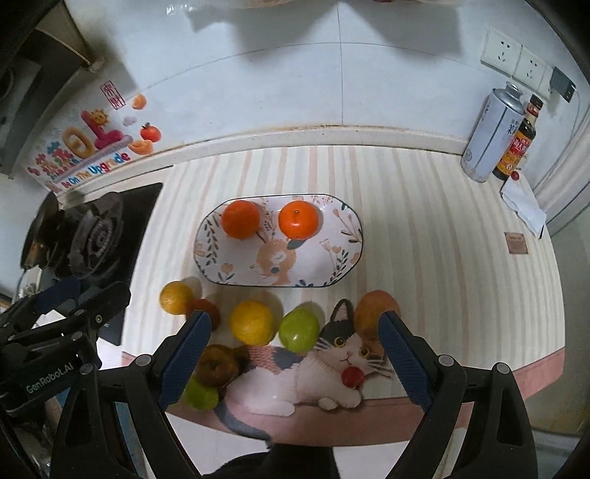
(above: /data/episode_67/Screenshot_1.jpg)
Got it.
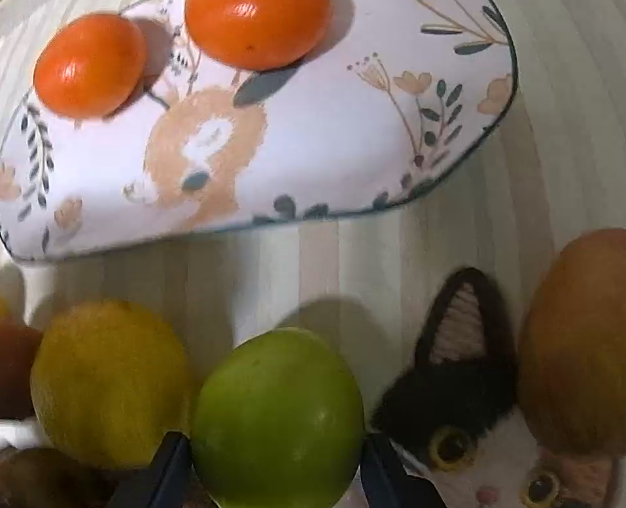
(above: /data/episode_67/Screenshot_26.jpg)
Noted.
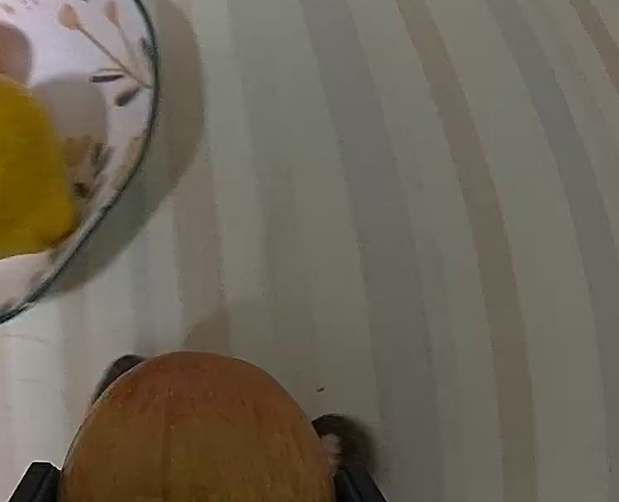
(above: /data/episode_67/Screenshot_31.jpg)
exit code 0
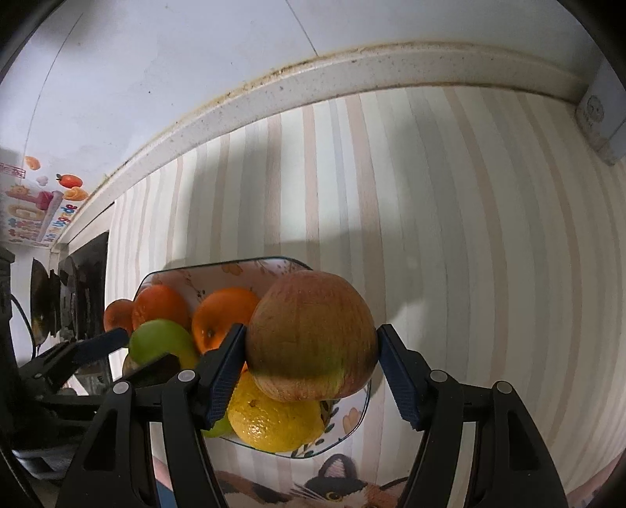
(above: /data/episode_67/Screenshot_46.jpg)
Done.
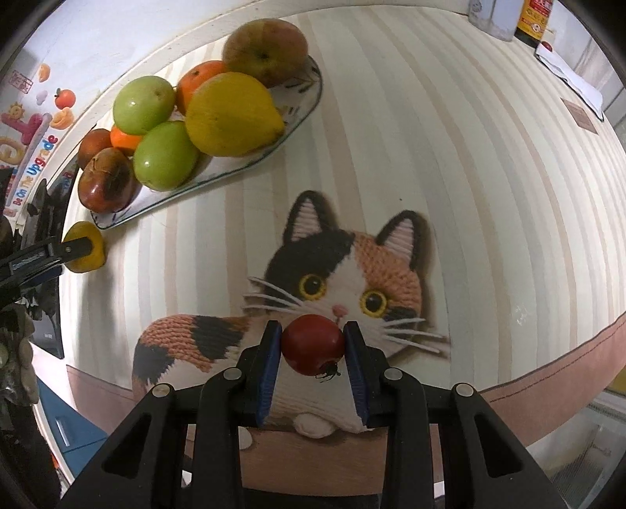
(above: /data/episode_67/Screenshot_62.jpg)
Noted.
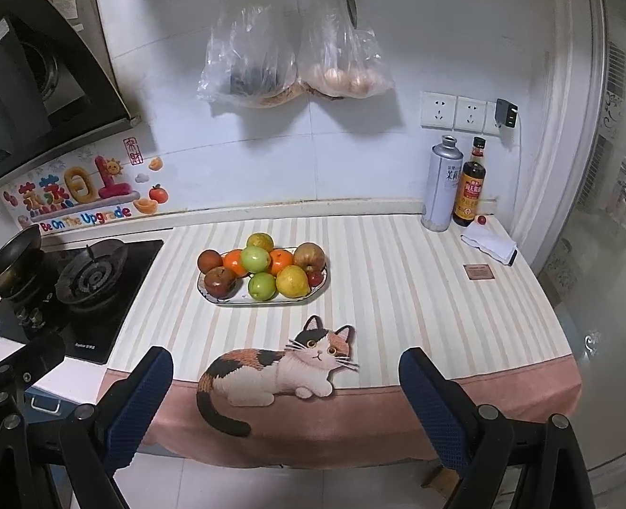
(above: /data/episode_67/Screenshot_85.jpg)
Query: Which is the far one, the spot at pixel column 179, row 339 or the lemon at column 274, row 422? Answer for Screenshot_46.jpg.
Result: the spot at pixel column 179, row 339
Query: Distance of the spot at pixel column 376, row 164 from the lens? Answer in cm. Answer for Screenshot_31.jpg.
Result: approx. 17.2 centimetres
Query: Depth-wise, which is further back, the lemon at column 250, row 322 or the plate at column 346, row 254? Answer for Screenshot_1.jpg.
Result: the plate
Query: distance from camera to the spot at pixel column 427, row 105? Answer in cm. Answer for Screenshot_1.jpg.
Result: approx. 32.5 centimetres
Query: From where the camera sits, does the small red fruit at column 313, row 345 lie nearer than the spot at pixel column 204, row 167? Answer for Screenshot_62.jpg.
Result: yep
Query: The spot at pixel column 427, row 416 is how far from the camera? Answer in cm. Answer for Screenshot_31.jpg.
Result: approx. 14.8 centimetres
